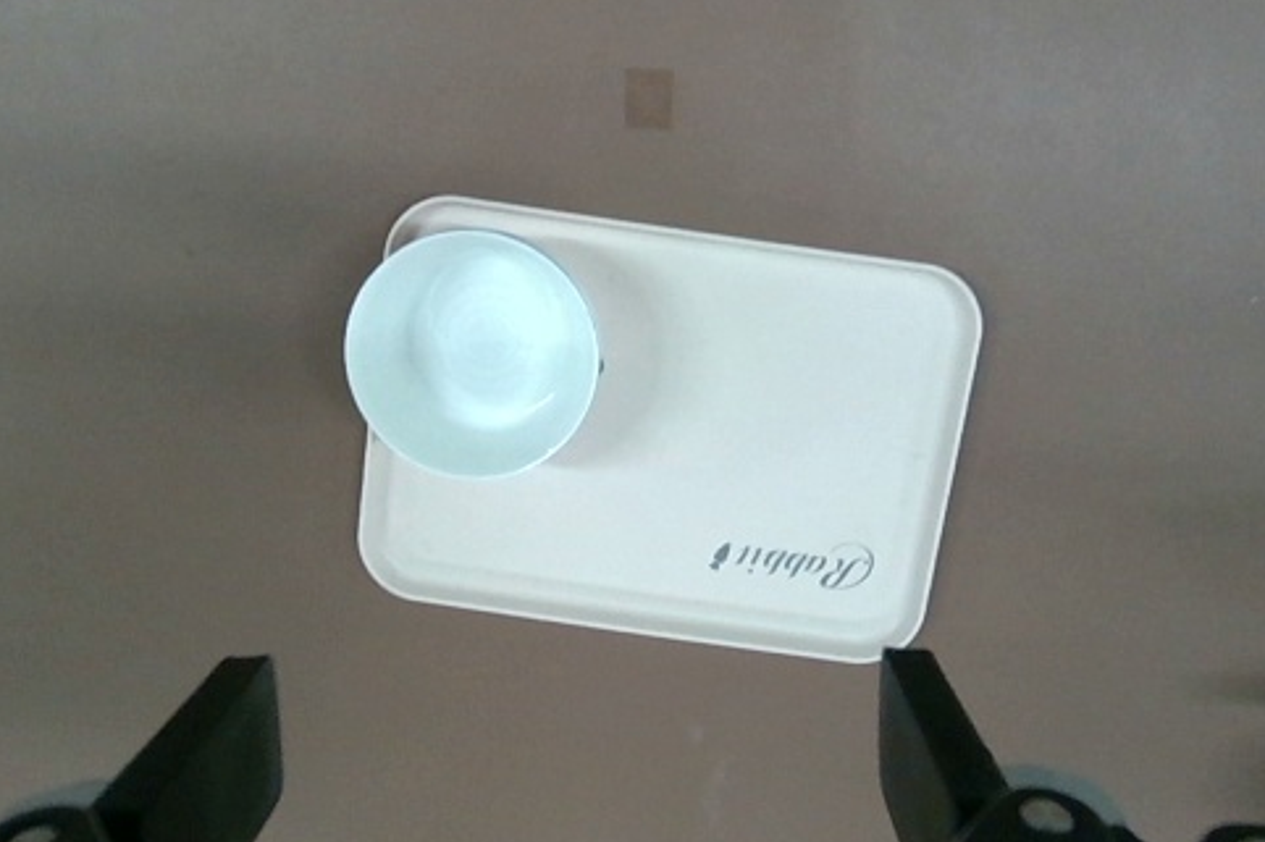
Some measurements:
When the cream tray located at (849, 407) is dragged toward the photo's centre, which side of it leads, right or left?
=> Left
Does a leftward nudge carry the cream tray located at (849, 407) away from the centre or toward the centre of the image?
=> Toward the centre
